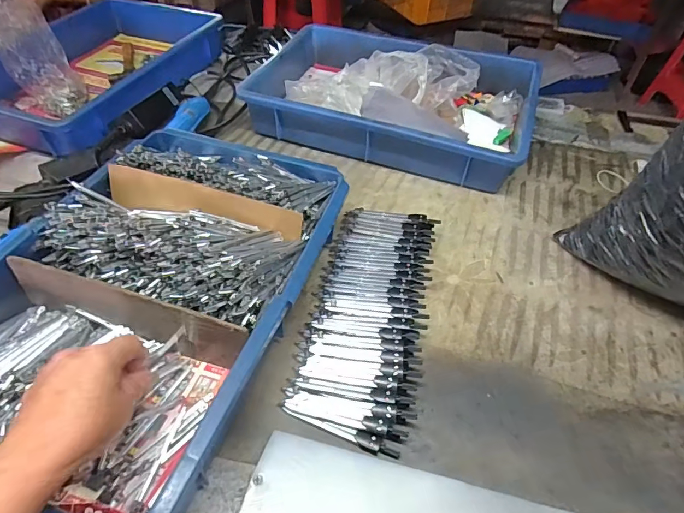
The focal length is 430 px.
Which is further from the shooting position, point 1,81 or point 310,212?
point 1,81

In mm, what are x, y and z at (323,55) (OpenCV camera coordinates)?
(-36, -385, 822)

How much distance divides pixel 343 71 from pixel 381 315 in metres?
0.479

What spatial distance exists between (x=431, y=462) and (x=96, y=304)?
1.133ft

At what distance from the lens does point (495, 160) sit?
1.852 ft

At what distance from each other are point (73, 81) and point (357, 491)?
2.477 feet

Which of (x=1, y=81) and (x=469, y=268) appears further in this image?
(x=1, y=81)

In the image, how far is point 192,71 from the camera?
0.771 meters

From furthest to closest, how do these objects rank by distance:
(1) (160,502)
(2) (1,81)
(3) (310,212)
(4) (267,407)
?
(2) (1,81) → (3) (310,212) → (4) (267,407) → (1) (160,502)

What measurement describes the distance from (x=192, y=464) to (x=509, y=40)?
230.4 cm

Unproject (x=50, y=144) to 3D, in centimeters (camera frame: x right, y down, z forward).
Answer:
(-41.4, -15.9, 61.1)

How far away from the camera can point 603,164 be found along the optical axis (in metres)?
0.664

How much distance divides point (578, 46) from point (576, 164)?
6.415ft

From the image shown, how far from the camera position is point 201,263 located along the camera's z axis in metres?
0.417

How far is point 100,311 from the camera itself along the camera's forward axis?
42.4 cm

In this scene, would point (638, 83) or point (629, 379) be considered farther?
point (638, 83)

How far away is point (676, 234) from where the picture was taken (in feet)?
1.354

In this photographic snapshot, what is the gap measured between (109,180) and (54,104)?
312 mm

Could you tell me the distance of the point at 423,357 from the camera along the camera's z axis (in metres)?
0.444

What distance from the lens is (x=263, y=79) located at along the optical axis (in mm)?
712

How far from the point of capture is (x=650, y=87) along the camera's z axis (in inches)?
72.52

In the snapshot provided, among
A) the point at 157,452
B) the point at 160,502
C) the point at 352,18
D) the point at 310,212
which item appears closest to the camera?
the point at 160,502

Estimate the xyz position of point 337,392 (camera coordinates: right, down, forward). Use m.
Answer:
(-0.004, 0.127, 0.403)
